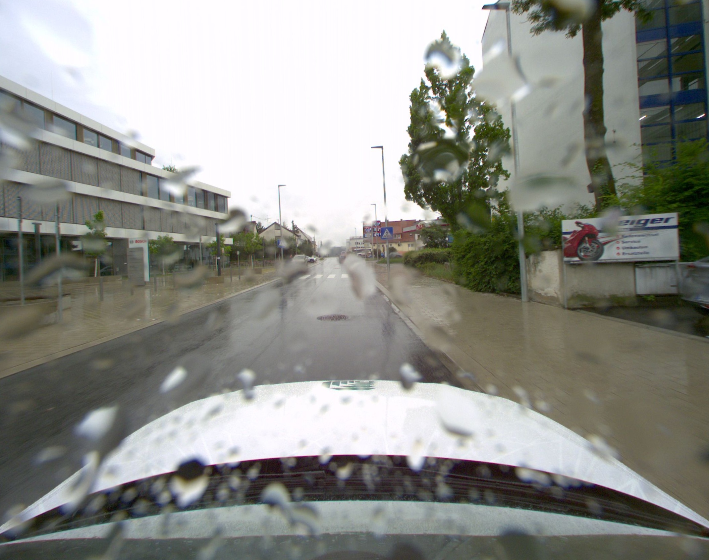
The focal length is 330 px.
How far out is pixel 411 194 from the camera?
21.6 meters

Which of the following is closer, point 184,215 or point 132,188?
point 132,188

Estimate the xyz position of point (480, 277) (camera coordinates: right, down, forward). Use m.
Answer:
(4.32, -0.11, 11.40)

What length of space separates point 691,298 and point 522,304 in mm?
3725

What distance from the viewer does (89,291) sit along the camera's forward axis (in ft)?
88.2

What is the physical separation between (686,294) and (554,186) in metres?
17.3

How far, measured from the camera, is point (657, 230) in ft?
23.8

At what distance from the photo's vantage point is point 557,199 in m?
20.4

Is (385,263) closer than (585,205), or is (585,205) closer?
(585,205)

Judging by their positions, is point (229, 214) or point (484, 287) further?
point (229, 214)

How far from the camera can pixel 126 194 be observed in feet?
120

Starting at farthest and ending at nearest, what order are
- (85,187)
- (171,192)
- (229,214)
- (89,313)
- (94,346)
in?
(229,214)
(171,192)
(85,187)
(89,313)
(94,346)

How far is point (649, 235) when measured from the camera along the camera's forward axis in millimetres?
7325

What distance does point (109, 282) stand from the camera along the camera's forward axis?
25310 millimetres

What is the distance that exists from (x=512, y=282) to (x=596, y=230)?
8.21 ft

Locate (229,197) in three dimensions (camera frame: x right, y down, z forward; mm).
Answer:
(-22608, -14787, 56988)

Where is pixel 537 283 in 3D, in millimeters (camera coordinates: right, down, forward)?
(4765, 67, 8705)

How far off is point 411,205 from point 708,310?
14066 mm

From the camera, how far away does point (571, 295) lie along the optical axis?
779 cm

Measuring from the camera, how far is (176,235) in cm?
4441

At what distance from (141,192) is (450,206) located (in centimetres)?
3819

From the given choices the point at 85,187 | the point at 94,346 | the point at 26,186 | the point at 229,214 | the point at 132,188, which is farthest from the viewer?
the point at 229,214

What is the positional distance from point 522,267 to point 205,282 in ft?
56.7
